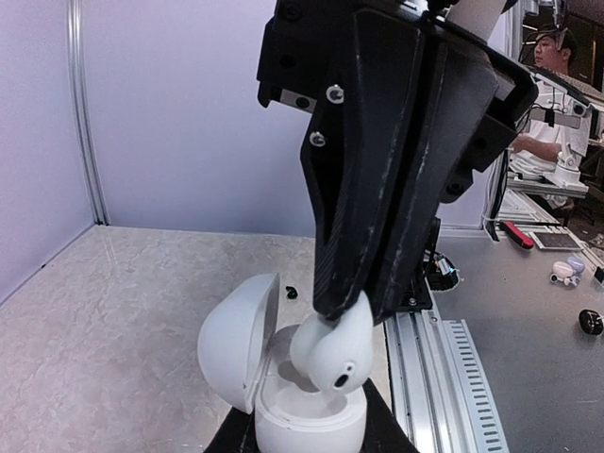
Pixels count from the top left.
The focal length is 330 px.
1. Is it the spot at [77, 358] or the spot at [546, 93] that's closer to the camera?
The spot at [77, 358].
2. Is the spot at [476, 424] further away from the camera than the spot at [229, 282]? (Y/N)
N.
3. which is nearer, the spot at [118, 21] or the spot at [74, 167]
The spot at [118, 21].
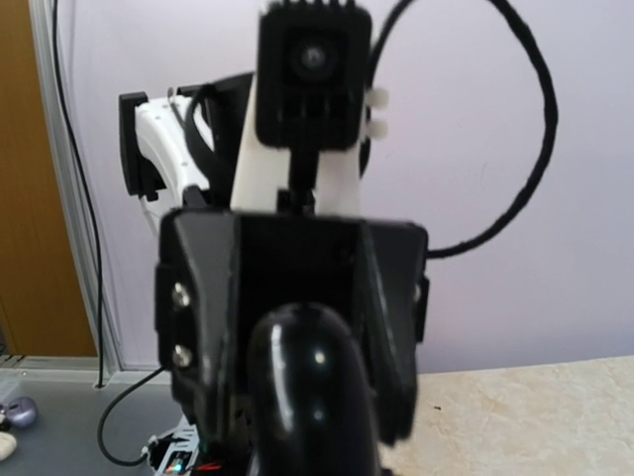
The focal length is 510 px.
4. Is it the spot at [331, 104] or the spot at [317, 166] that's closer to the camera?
The spot at [331, 104].
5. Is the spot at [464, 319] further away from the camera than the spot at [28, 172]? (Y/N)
N.
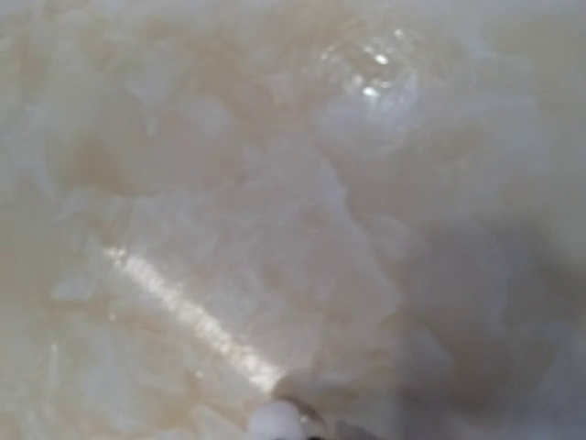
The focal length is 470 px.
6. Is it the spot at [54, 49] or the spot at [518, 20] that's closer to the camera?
The spot at [518, 20].
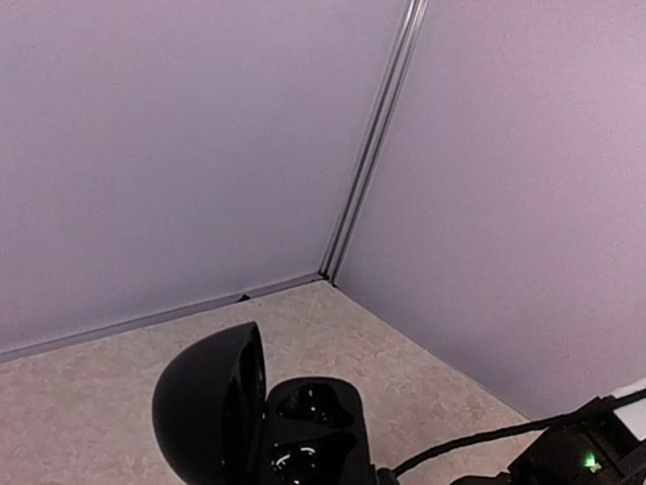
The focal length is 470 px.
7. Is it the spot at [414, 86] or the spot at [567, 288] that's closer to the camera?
The spot at [567, 288].
